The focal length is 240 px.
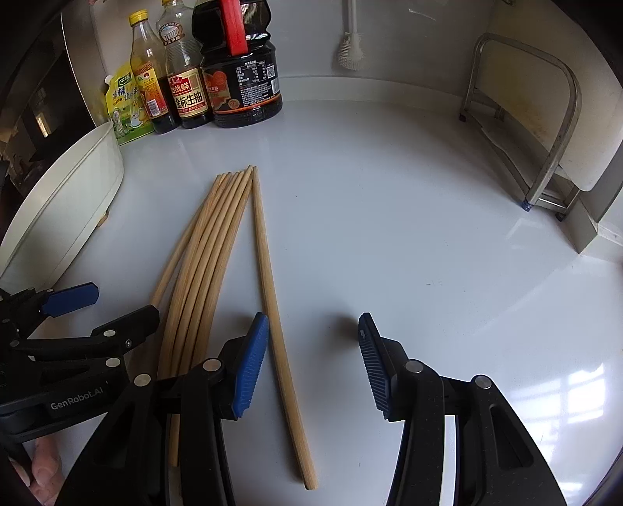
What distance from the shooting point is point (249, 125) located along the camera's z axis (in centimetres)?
27.1

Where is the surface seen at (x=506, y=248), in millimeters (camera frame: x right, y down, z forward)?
(159, -13, 149)

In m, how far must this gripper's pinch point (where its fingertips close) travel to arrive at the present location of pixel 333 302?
0.02

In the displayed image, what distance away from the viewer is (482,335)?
4.59 inches

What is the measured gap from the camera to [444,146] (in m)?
0.23

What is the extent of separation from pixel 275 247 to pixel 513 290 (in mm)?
177

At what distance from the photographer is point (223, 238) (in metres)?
0.16

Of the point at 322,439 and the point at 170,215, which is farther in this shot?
the point at 170,215

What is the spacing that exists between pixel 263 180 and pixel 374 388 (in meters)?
0.18

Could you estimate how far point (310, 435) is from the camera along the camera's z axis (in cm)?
9.7

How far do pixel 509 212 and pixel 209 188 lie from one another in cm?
28.9

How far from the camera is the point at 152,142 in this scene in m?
0.30

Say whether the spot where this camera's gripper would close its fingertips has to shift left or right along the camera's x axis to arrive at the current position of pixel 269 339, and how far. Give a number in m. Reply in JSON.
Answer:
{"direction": "left", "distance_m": 0.025}

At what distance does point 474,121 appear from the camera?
0.24 m

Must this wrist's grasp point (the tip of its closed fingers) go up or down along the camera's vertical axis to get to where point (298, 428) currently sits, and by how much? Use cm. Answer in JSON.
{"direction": "down", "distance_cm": 4.4}

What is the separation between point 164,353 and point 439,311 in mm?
165

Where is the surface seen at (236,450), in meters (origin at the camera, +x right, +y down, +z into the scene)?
(-0.040, 0.097, 0.092)

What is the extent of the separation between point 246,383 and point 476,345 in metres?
0.13

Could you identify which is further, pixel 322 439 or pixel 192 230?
pixel 192 230

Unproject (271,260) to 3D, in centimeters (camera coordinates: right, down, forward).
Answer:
(-2.7, -0.2, 15.4)

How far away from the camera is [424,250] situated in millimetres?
152

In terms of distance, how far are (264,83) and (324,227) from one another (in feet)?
0.73

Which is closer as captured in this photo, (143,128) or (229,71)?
(229,71)

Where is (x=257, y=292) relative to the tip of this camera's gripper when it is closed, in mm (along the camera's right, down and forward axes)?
(-34, -20, 13)

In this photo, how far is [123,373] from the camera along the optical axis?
0.07m

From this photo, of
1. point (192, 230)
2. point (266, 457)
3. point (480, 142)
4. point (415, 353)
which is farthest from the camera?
point (480, 142)

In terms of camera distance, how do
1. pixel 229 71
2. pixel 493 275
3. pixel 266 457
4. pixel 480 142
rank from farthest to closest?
pixel 480 142 > pixel 229 71 > pixel 493 275 > pixel 266 457
